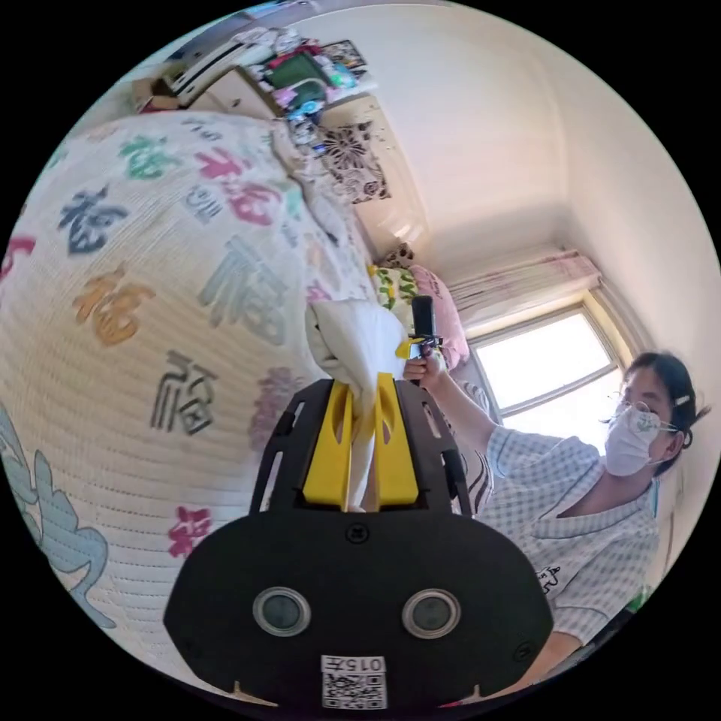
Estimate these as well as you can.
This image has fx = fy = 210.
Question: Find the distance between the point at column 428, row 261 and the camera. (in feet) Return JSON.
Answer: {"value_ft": 6.7}

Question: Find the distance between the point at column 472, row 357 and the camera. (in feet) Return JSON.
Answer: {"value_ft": 5.6}

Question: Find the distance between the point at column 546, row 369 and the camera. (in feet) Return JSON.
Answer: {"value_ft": 5.0}

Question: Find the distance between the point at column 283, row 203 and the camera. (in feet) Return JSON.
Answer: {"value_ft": 1.3}

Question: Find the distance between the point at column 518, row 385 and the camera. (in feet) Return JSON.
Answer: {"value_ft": 5.3}

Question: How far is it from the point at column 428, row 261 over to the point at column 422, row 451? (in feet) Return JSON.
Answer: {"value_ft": 7.8}

